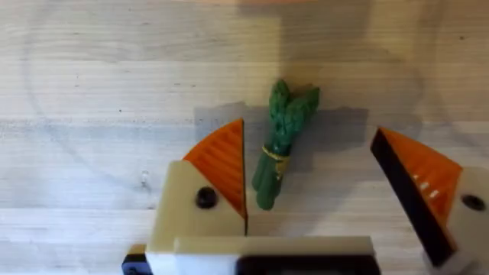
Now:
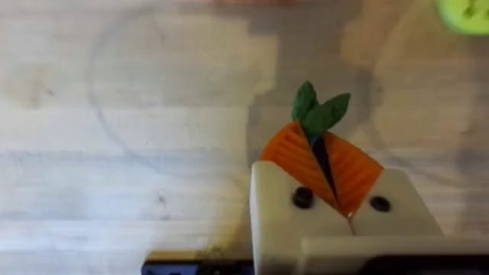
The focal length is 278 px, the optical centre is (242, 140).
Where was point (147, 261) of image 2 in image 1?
[127, 256]
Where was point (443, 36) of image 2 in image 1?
out of view
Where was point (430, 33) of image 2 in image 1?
out of view
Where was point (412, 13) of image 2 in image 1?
out of view
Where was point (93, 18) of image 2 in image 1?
out of view
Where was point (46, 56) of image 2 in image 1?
out of view
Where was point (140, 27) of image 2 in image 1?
out of view
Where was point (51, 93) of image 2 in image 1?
out of view
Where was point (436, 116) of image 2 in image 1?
out of view
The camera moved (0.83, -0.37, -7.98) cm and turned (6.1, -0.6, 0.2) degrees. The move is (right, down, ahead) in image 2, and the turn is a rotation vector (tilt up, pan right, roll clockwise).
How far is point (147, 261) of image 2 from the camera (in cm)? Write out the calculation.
Same point in image 1: (127, 256)
Lens distortion: small
Without the rotation = (127, 256) rotated by (-6.1, 0.6, -0.2) degrees = (125, 292)
Disparity in y = 292 - 261 = 31 px
Pixels from centre = 292 - 140 = 152 px
Depth = (focal length * move down - pixels from centre * move ahead) / disparity = (278 * (-0.37) - 152 * (-7.98)) / 31 = (-102.86 - (-1212.96)) / 31 = 1110.1 / 31 = 35.8 cm
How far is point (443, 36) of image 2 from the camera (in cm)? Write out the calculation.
Same point in image 1: out of view, so can't triangulate
Depth by eye: about 27.7 cm
